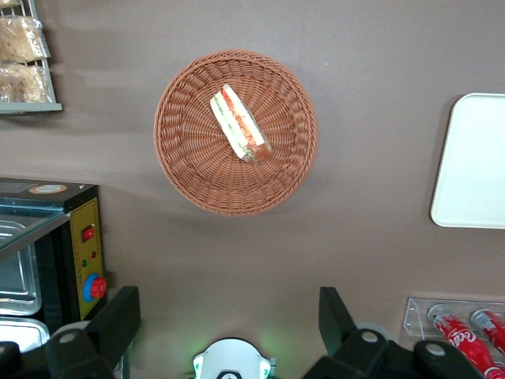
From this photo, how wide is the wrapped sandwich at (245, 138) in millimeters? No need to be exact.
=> 53
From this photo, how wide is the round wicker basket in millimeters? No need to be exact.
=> 290
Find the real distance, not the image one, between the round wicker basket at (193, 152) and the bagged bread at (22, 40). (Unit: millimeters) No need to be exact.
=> 338
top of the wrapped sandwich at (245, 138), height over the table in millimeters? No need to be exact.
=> 133
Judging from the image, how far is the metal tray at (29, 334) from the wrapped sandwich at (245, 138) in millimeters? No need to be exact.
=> 570
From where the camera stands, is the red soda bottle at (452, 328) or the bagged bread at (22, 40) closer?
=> bagged bread
